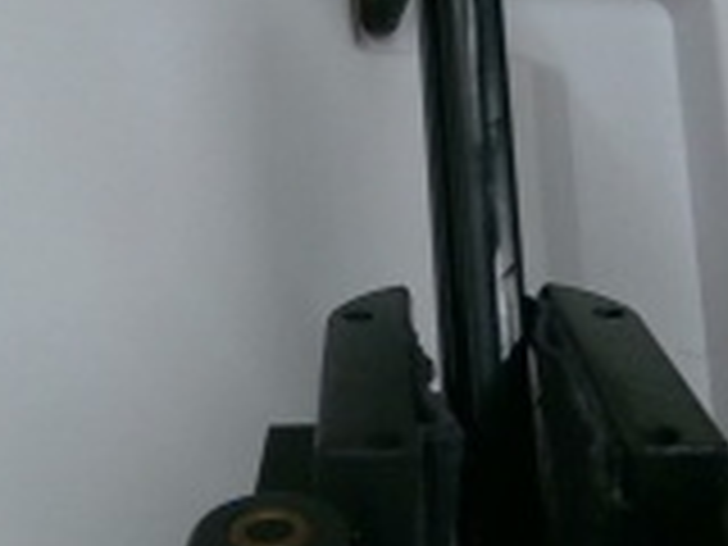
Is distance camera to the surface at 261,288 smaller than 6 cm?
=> no
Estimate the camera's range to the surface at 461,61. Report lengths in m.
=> I'd estimate 0.095 m.
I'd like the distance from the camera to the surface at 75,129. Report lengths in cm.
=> 14.2 cm, roughly.
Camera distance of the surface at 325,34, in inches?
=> That's 6.0 in.
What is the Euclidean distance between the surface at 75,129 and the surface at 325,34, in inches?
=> The distance is about 1.6 in.
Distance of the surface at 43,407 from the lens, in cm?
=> The camera is 13.3 cm from the surface at 43,407.
